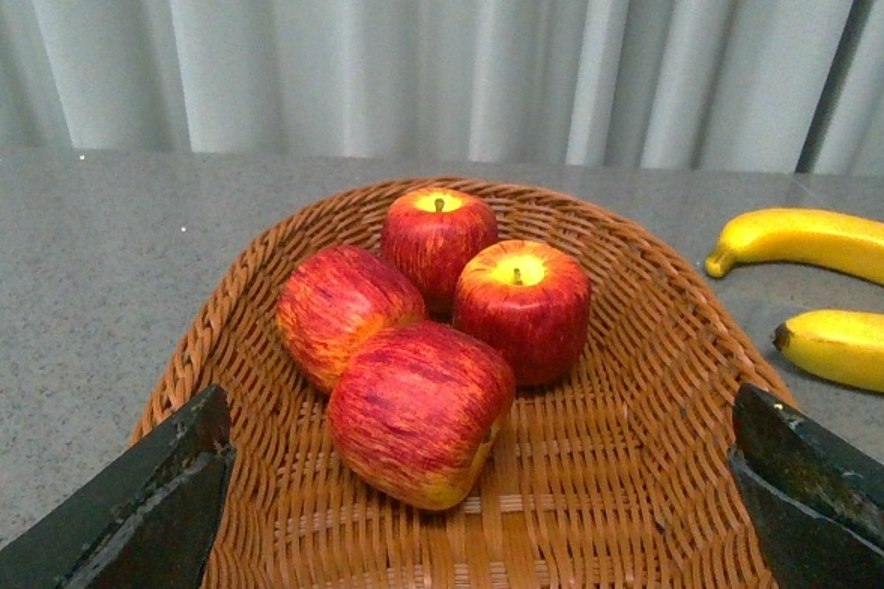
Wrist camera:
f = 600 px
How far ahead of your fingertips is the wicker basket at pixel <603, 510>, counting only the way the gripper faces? around 86 mm
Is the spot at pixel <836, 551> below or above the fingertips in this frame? below
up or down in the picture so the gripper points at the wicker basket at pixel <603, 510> down
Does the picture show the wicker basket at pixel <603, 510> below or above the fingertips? below
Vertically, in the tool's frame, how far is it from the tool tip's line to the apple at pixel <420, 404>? 81 mm down
